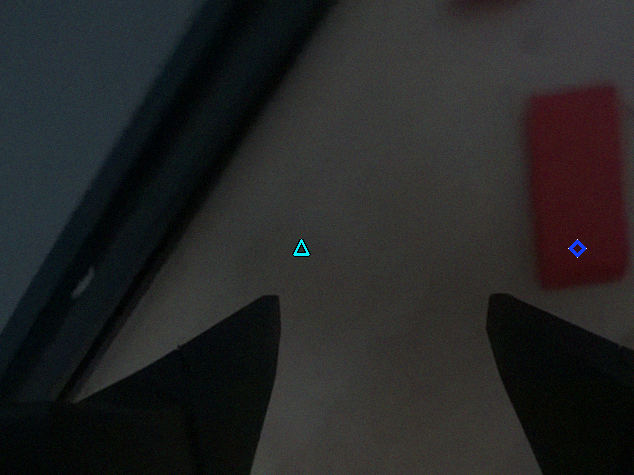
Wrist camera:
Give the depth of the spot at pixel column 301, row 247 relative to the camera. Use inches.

4.5 inches.

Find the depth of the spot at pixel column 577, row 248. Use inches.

3.8 inches.

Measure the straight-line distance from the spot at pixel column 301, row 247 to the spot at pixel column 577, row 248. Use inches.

2.7 inches.

